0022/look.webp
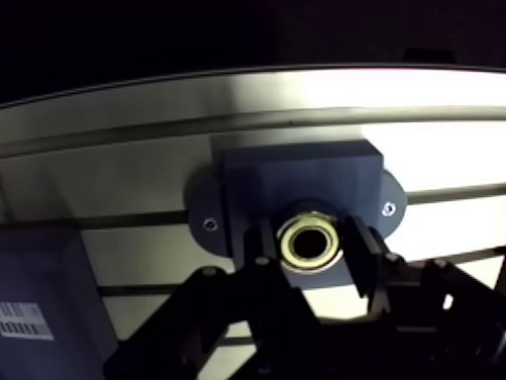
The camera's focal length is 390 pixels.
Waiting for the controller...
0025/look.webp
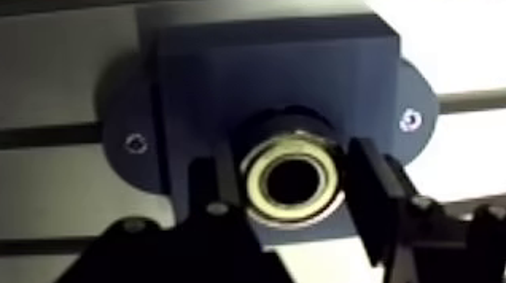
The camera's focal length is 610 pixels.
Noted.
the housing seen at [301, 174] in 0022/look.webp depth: 176 millimetres
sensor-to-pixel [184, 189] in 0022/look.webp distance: 203 millimetres
